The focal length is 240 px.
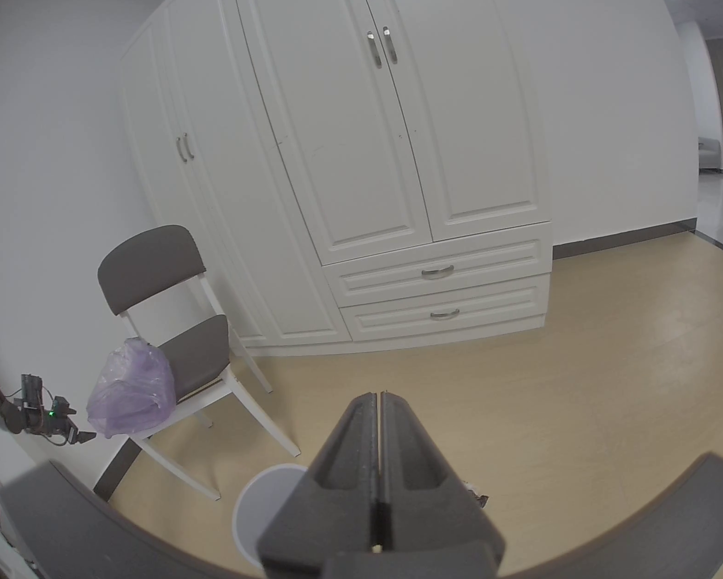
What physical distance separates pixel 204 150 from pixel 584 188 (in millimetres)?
1812

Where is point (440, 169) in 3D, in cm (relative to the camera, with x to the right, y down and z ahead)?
(22.5, -34.2, 61.2)

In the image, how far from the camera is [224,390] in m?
0.536

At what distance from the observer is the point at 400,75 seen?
0.496 meters

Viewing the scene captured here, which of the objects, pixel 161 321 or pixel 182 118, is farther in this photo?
pixel 161 321

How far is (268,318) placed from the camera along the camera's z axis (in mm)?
1068

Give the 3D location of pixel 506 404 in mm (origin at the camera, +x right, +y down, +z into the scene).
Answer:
(441, 360, 624)

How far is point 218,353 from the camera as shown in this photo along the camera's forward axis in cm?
55.3

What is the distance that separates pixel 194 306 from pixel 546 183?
1.801 meters

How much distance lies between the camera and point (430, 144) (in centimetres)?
58.1

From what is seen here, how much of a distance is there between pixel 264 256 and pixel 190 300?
0.795 m

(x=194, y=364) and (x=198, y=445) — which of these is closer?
(x=194, y=364)

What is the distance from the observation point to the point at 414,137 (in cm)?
58.1

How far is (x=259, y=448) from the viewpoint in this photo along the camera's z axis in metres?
0.750

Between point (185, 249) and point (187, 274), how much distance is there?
0.273 feet

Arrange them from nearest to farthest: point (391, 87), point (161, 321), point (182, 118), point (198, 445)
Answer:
point (391, 87) < point (182, 118) < point (198, 445) < point (161, 321)

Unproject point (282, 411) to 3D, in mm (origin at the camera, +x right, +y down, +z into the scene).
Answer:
(-321, 491, 888)

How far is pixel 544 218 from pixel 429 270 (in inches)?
16.10

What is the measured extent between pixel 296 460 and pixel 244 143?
105.9cm

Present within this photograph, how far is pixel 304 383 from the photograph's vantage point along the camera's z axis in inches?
39.33

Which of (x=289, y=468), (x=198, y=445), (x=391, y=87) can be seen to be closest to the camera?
(x=289, y=468)

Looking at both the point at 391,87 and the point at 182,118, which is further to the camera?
the point at 182,118

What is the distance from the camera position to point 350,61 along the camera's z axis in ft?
1.629
